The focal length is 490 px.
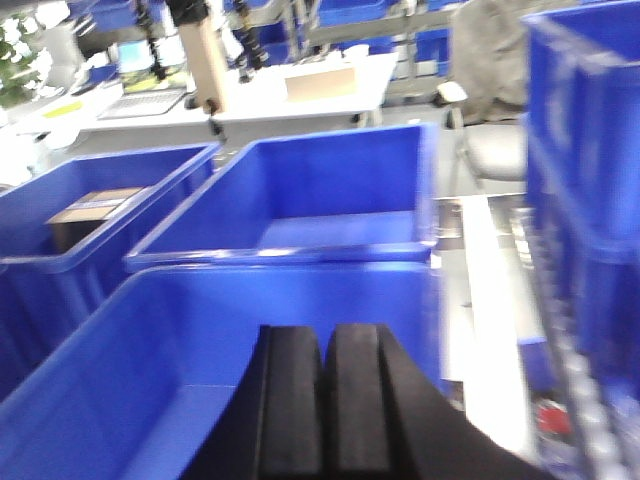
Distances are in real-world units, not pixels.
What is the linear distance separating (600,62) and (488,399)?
1.132 ft

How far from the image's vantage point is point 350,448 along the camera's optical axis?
0.08 meters

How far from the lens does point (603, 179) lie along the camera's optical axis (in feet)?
1.43

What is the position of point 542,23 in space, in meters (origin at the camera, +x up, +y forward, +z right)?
(0.259, 0.640, 0.288)

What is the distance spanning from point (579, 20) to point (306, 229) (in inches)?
21.82

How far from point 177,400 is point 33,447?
0.639 feet

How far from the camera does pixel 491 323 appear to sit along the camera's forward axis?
2.088ft

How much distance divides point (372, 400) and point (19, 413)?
1.246 feet

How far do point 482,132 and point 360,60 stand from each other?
562 millimetres

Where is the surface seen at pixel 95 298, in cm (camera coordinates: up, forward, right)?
(-9.4, 63.6, -28.4)

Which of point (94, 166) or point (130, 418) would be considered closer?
point (130, 418)

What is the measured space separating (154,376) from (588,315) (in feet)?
1.50

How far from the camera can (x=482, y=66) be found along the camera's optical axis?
1791 mm

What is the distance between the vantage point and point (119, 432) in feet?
1.56

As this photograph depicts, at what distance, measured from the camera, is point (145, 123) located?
5.341 feet

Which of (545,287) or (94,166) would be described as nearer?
(545,287)

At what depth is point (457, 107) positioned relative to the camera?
5.724ft

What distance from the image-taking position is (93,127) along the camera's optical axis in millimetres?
1678

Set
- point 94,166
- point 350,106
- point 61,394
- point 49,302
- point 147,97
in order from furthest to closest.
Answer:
point 147,97 → point 350,106 → point 94,166 → point 49,302 → point 61,394

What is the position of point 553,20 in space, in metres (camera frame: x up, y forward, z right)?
(0.292, 0.713, 0.336)

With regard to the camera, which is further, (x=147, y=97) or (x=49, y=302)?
(x=147, y=97)

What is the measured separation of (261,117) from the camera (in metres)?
1.50

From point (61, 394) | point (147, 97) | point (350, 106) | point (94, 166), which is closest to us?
point (61, 394)
